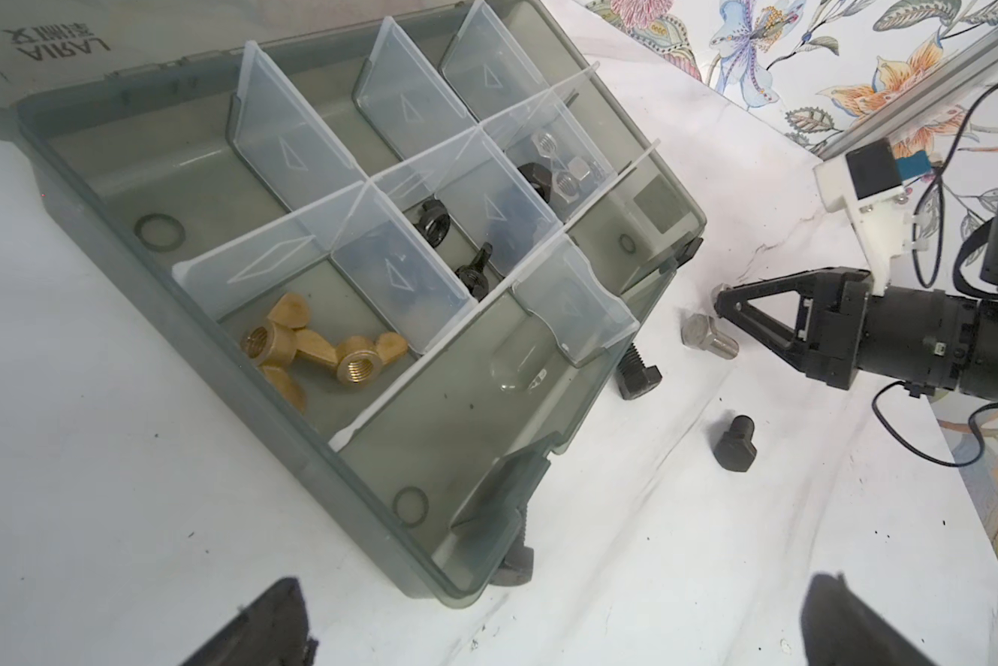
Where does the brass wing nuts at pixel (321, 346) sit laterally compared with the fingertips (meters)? 0.094 left
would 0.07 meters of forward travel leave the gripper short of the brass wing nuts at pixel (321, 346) Yes
